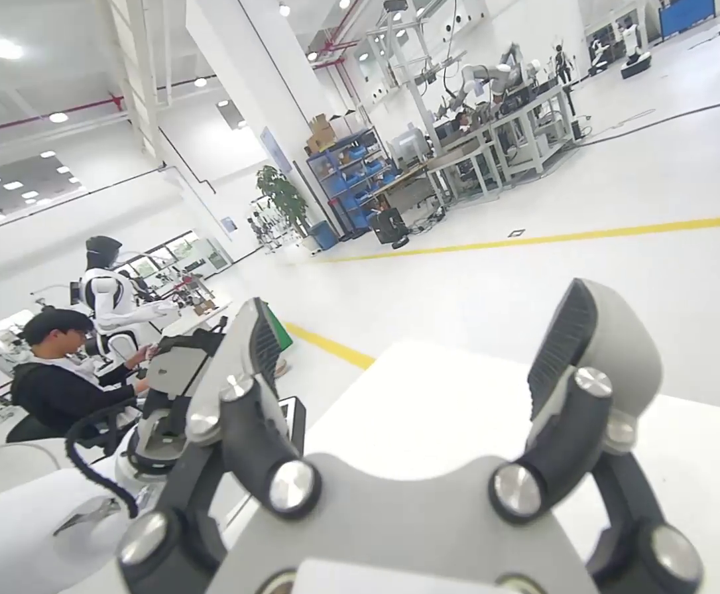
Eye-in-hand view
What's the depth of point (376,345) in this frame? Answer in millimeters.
approx. 2123 millimeters
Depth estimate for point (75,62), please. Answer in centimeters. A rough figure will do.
approx. 546 centimeters
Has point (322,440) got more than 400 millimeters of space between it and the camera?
yes
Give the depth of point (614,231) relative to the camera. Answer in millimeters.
approx. 1649 millimeters
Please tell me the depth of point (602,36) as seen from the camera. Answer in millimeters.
approx. 4790 millimeters
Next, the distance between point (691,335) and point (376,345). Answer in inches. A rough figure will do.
approx. 65 inches
